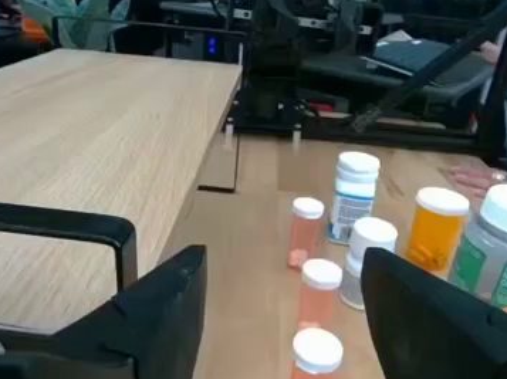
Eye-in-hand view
Tell me whether the bottles @ [320, 305] sits left of the fingers.
No.
What's the depth to the bottles @ [320, 305]? Use centimeters. A rough figure will do.
31 cm.
